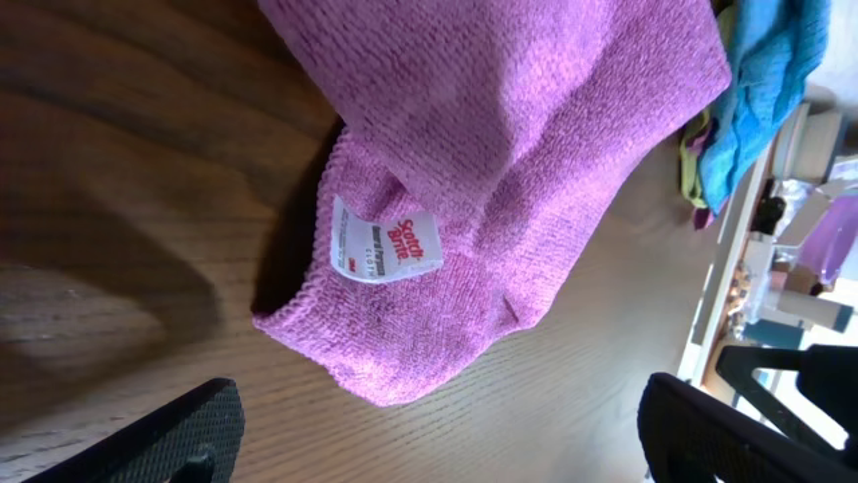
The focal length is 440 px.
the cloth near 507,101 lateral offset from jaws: right: 0.8 in
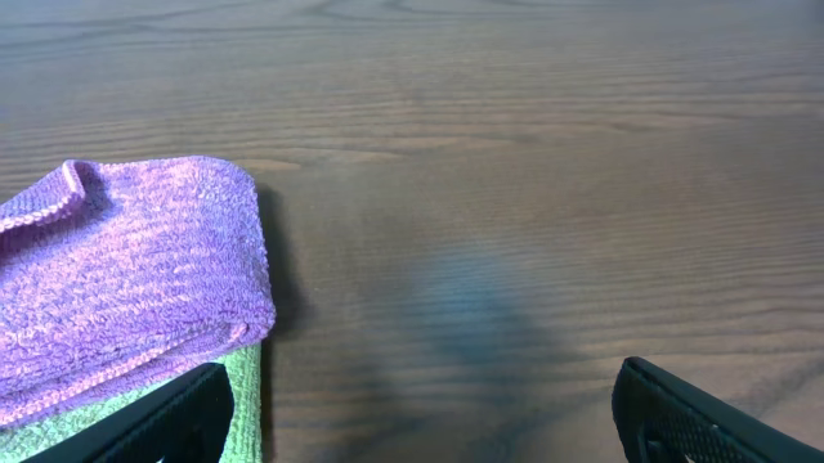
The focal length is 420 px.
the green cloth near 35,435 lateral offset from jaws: left: 5.9 in
